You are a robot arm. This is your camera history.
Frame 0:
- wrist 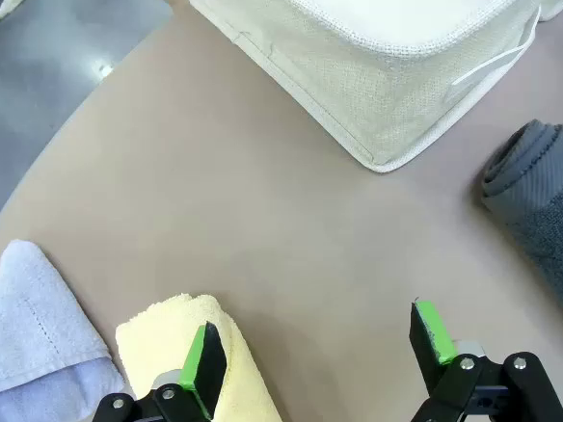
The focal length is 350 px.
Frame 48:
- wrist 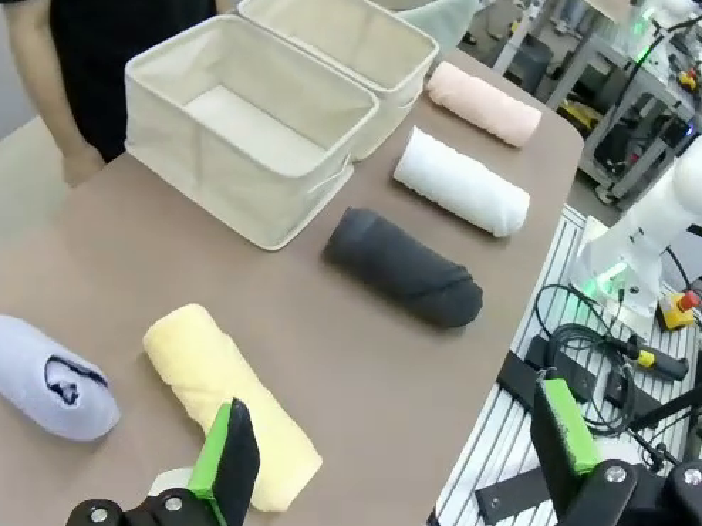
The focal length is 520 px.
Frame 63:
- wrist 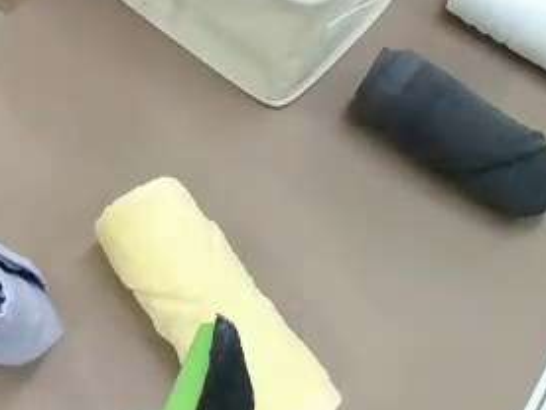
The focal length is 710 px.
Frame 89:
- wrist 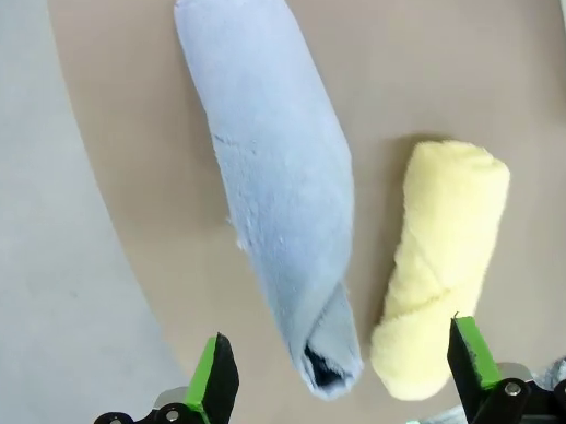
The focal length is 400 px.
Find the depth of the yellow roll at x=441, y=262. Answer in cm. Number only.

30.0

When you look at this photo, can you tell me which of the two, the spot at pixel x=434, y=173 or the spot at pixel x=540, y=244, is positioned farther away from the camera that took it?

spot at pixel x=540, y=244

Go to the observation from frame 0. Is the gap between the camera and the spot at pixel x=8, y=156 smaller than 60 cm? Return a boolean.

false

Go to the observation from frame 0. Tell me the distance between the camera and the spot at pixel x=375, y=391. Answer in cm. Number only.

22.4

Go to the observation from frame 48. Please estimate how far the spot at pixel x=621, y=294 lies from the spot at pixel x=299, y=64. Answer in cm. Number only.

32.0

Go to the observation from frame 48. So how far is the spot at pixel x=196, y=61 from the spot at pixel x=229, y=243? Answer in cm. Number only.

13.6

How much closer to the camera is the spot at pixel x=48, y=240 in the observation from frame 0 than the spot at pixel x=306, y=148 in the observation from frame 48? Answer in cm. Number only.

11.9

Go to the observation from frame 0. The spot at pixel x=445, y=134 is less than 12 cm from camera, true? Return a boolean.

false

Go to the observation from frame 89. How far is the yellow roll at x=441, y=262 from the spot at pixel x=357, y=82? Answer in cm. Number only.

16.0

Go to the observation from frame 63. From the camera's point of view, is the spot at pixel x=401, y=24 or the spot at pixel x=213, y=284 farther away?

spot at pixel x=401, y=24

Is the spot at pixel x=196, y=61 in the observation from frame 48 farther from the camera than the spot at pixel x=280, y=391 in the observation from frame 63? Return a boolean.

true

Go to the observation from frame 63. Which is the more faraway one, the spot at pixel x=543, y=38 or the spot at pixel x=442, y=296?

spot at pixel x=543, y=38

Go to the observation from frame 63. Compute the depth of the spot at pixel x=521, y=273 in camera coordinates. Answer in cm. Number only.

30.2

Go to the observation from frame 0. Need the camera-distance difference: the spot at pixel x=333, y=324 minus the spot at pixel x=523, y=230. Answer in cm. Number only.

4.7

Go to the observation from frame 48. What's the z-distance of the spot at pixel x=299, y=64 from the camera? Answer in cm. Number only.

33.3

